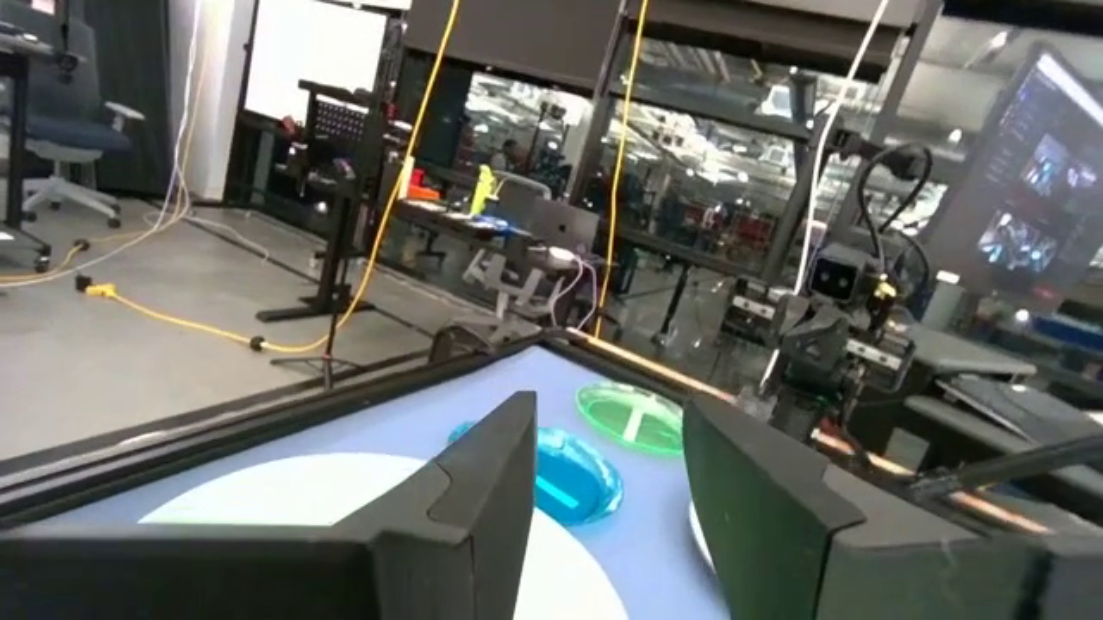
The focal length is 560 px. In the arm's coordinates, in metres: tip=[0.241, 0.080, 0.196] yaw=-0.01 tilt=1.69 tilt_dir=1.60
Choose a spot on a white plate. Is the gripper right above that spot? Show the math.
White plate: at (304, 489)
Going straight down, the gripper lands: below the image
Offset right in the image ≈ -0.117 m
Offset up in the image ≈ 0.207 m
Image right, in the arm's axes = (cos(yaw), sin(yaw)) = (cos(-0.01), sin(-0.01)) = (1.000, -0.010)
Image up, in the arm's axes = (-sin(yaw), cos(yaw)) = (0.010, 1.000)
Move = offset right * image right + offset up * image up = -0.117 * (1.000, -0.010) + 0.207 * (0.010, 1.000) = (-0.115, 0.208) m
New position = tip + move = (0.241, 0.080) + (-0.115, 0.208) = (0.126, 0.288) m
Length of the move = sqrt((-0.115)^2 + 0.208^2) = 0.238 m
Lined up (within 0.02 m)? 0.238 >= 0.02, so no
